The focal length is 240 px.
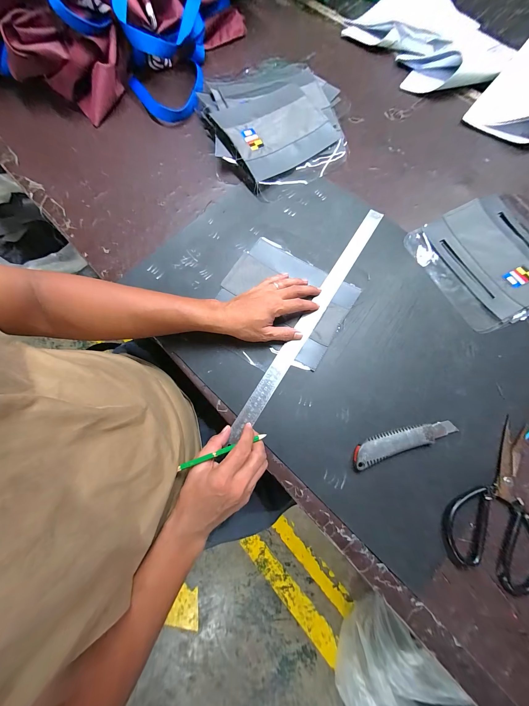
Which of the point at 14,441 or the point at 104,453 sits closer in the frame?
the point at 14,441

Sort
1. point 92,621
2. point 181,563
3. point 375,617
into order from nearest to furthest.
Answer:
point 92,621 → point 181,563 → point 375,617

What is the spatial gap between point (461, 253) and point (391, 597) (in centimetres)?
57.2

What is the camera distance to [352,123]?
21.72 inches

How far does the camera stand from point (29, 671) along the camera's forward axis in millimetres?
155

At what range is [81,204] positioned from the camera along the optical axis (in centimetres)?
50.5

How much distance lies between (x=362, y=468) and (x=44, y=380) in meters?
0.415

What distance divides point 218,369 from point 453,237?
1.683 feet

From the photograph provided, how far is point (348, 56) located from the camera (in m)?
0.617

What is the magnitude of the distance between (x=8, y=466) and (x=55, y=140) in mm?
792

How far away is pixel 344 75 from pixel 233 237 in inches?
21.99

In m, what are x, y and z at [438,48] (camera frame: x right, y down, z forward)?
(0.446, -0.782, 0.614)

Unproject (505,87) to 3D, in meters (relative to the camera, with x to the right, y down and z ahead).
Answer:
(0.540, -0.596, 0.536)

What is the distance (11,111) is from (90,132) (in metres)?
0.228

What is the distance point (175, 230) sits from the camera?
1.594 feet

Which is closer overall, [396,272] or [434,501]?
[434,501]

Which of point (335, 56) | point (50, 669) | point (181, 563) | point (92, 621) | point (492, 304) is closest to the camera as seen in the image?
point (50, 669)

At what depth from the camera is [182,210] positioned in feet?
1.631

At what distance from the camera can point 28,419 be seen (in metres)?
0.204

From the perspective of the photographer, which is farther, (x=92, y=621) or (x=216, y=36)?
(x=216, y=36)

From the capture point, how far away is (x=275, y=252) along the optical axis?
0.456 m

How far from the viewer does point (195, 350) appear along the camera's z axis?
41.2 centimetres

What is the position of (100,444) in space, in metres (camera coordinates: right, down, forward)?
(-0.173, 0.097, 0.252)
